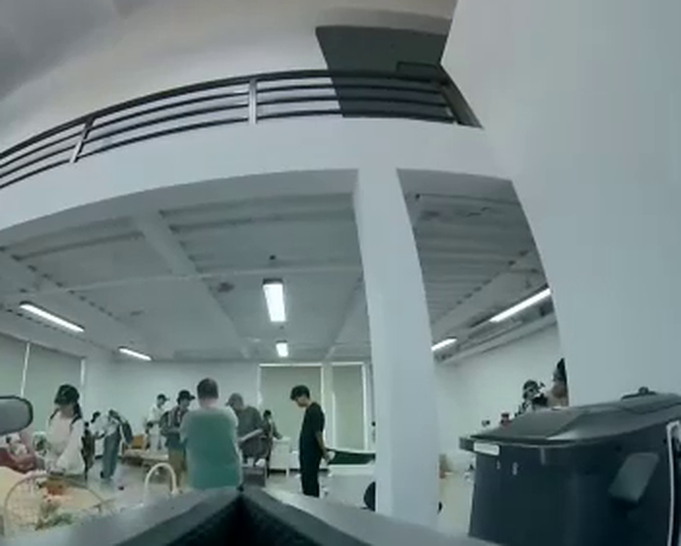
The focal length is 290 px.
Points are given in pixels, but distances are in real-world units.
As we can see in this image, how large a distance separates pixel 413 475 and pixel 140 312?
4197 mm

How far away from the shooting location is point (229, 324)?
432.1cm

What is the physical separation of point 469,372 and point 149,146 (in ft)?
19.700

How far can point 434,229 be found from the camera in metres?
2.796

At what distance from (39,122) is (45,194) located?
5.036ft

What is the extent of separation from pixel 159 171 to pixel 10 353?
16.475 feet

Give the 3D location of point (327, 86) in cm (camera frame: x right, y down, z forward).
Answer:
(-2.3, -152.7, 235.6)

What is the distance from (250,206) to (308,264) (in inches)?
42.47

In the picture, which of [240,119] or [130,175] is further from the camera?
[240,119]

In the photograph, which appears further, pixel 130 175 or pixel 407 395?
pixel 130 175

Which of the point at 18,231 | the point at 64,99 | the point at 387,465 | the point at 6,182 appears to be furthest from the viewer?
the point at 64,99

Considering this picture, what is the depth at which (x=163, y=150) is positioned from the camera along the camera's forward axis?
1657mm

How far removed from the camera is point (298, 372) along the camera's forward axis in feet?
17.585

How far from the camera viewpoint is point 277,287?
2.719 meters

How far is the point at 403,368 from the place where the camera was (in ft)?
4.015

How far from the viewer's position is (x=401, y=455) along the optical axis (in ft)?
3.480

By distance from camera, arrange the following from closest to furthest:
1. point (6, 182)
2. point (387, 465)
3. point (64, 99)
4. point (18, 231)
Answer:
point (387, 465) → point (18, 231) → point (6, 182) → point (64, 99)

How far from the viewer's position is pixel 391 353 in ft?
4.093

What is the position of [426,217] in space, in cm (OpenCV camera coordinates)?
(72.7, -46.7, 262.0)

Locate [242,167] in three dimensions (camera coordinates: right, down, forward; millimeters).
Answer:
(-524, -624, 1627)

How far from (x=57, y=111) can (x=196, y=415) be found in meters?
3.471

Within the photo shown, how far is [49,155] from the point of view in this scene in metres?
1.799
